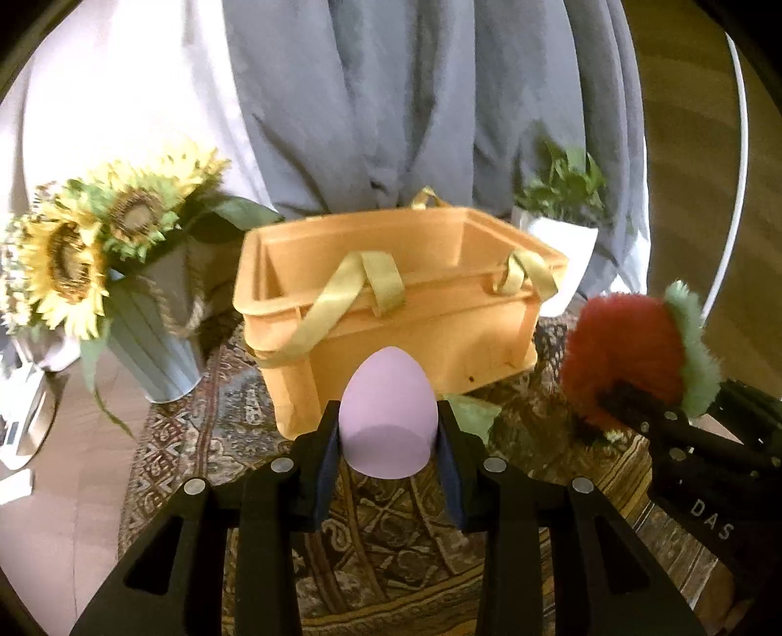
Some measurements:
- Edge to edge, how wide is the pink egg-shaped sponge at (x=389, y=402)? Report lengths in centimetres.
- About 3.4 cm.
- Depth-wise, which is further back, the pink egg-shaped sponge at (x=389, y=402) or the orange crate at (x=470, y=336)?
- The orange crate.
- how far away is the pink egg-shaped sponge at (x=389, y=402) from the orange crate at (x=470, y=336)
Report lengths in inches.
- About 7.2 in.
